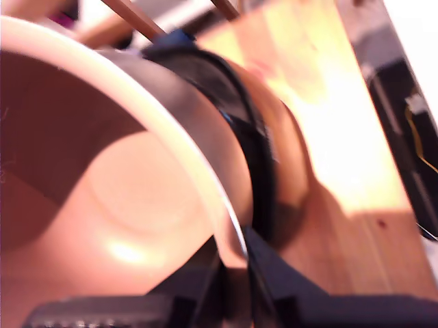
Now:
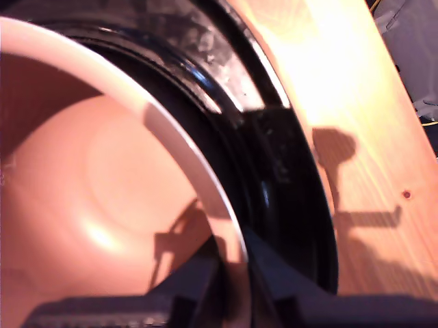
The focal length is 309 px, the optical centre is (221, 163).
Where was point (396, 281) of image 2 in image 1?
[367, 293]
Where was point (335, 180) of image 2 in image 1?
[328, 204]
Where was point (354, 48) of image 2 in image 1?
[353, 110]
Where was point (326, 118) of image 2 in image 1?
[327, 157]
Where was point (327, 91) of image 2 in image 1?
[330, 137]
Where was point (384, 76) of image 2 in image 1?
[373, 132]
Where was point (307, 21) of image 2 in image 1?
[322, 89]
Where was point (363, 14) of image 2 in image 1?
[361, 88]
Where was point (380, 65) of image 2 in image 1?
[371, 125]
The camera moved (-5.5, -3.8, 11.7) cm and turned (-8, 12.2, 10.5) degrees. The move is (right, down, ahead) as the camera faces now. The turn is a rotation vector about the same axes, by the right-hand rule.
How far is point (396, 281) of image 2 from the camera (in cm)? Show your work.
Same point in image 1: (367, 293)
Lens distortion: small
Without the rotation = (367, 293) rotated by (8, -12.2, -10.5) degrees = (304, 218)
Shift in x = 304 - 396 = -92 px
Pixels from centre = 304 - 221 = 83 px
Depth = (focal length * move right - pixels from centre * move ahead) / shift = (309 * (-5.5) - 83 * 11.7) / (-92) = (-1699.5 - 971.1) / (-92) = -2670.6 / (-92) = 29.0 cm
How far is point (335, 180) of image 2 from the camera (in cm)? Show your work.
Same point in image 1: (328, 204)
Lens distortion: small
Without the rotation = (328, 204) rotated by (8, -12.2, -10.5) degrees = (260, 147)
Shift in x = 260 - 335 = -75 px
Pixels from centre = 260 - 221 = 39 px
Depth = (focal length * move right - pixels from centre * move ahead) / shift = (309 * (-5.5) - 39 * 11.7) / (-75) = (-1699.5 - 456.3) / (-75) = -2155.8 / (-75) = 28.7 cm
